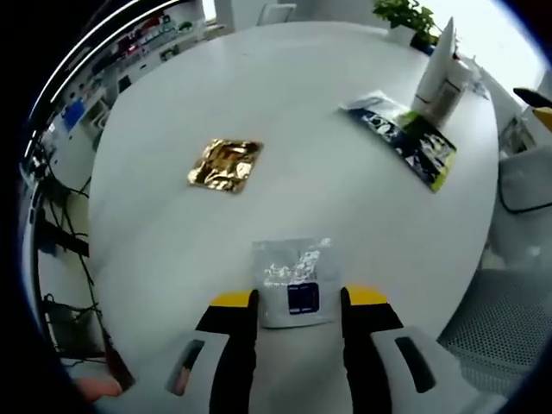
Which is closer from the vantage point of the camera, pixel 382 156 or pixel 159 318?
pixel 159 318

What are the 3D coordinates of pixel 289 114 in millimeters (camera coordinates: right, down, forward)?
(-6, -118, 199)

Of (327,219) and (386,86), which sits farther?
(386,86)

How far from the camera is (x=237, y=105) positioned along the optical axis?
21.2 centimetres

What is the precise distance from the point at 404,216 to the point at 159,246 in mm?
231

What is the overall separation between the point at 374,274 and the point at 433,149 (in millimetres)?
179

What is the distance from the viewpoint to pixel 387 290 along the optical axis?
0.395 ft

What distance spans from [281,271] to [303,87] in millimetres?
250

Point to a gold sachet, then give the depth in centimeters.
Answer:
(225, 164), 16.9 centimeters

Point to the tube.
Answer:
(440, 65)

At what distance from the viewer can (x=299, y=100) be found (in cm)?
21.2

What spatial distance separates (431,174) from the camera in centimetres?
15.9

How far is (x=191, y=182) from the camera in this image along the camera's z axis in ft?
0.532

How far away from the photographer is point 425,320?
0.106 m

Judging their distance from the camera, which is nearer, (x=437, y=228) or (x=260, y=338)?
(x=260, y=338)

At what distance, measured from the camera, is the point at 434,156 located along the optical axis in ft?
0.556

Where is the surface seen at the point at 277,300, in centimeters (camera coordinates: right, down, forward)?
(-1.2, 6.4, 12.1)

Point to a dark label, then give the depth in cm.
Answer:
[304, 298], 12.1 cm

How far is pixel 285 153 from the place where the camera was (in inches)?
6.79

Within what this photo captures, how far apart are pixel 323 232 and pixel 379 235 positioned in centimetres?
4.7
